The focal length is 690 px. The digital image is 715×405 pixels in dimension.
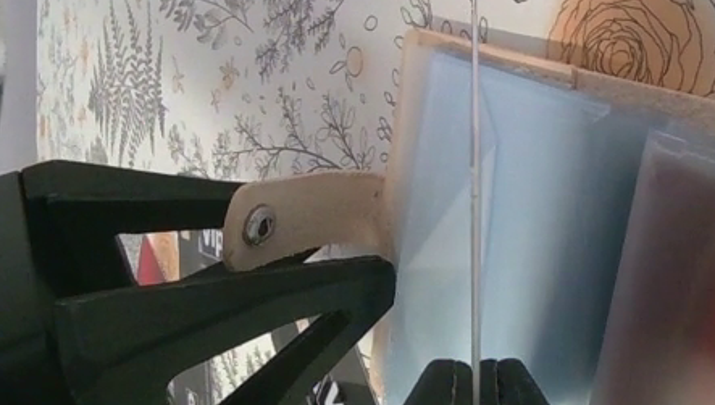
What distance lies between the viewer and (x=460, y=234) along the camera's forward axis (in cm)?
15.7

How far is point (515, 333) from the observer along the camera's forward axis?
145 millimetres

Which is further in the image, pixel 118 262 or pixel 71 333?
pixel 118 262

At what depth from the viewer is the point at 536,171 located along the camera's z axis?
0.442 feet

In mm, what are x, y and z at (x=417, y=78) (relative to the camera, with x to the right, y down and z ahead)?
(15, -31, 169)

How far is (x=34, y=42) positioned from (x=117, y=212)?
0.55 meters

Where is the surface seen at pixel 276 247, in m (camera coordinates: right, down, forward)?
(-0.019, 0.011, 0.180)

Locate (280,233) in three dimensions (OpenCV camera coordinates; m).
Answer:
(-0.018, 0.007, 0.179)

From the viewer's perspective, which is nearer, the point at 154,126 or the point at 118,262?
the point at 118,262

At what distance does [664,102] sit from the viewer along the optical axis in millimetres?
116

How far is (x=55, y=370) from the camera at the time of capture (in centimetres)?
14.2

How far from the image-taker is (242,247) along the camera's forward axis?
175 mm

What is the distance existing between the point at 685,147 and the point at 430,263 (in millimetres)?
77

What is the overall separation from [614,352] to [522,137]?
0.04 m

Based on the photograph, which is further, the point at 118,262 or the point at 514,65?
the point at 118,262

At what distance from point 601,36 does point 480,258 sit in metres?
0.05

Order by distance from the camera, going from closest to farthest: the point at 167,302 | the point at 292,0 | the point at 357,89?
the point at 167,302 < the point at 357,89 < the point at 292,0

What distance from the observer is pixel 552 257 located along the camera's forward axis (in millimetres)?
133

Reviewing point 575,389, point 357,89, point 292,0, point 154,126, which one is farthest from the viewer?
point 154,126

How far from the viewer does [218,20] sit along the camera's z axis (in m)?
0.29

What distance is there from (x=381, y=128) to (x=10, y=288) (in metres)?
0.10

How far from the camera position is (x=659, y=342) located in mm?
110

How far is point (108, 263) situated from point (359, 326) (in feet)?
0.22
